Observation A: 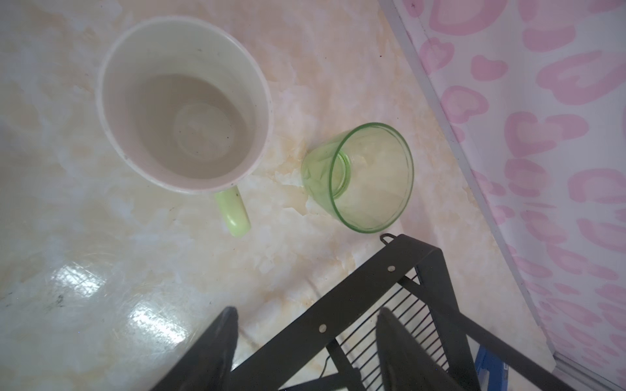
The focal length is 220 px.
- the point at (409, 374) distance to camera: 6 cm
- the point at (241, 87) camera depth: 15 cm
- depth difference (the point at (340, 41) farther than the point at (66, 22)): 8 cm
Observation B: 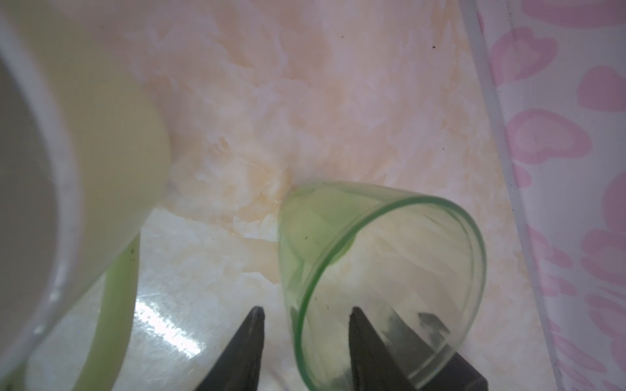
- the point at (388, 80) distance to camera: 16 cm
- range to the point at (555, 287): 30 cm
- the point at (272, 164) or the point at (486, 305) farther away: the point at (486, 305)
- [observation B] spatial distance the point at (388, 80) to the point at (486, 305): 27 cm
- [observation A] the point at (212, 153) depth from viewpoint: 21 cm
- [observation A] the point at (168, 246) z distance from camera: 21 cm
